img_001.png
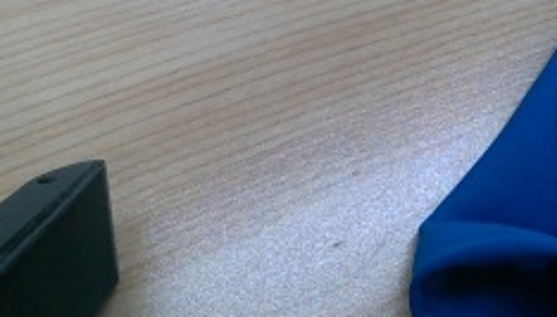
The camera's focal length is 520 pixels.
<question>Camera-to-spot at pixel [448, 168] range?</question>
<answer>approx. 11cm</answer>
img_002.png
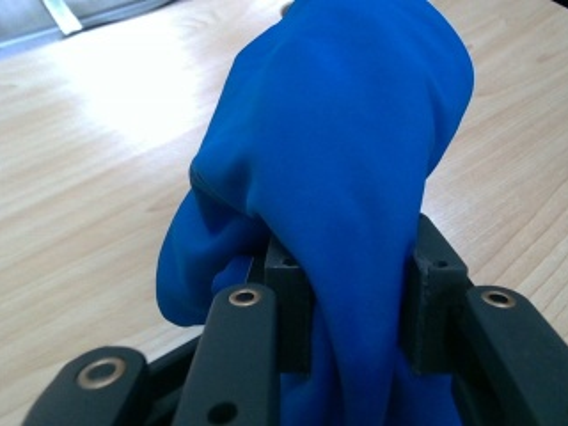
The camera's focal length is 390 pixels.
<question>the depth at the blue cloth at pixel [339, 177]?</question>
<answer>approx. 8cm</answer>
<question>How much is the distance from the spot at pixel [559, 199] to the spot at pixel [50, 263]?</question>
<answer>approx. 33cm</answer>
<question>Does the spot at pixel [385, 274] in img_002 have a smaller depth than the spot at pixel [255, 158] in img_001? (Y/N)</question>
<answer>Y</answer>
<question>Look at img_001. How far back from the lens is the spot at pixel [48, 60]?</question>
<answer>approx. 12cm</answer>
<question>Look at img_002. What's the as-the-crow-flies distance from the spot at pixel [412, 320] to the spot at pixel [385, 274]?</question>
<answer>approx. 1cm</answer>
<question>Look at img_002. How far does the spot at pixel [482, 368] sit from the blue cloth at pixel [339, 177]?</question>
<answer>approx. 4cm</answer>
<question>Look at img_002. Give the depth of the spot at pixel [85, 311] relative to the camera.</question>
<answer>approx. 21cm</answer>
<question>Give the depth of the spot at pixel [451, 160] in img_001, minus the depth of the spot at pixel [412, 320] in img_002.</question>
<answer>3cm</answer>
